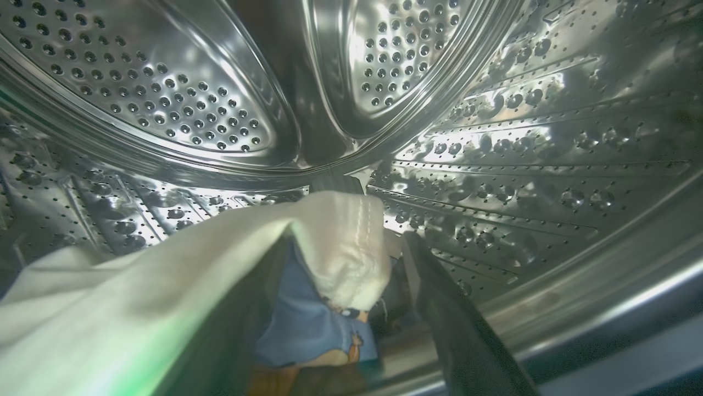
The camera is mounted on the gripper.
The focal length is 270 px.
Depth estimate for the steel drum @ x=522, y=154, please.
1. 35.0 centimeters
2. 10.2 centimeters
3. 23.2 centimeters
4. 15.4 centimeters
3
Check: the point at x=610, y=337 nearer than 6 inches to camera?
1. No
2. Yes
2
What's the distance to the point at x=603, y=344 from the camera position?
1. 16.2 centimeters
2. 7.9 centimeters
2
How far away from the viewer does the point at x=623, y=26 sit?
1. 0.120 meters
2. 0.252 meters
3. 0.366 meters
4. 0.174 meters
4
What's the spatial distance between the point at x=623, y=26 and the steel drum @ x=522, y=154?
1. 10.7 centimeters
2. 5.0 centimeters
1
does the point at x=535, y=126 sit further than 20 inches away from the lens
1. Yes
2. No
2
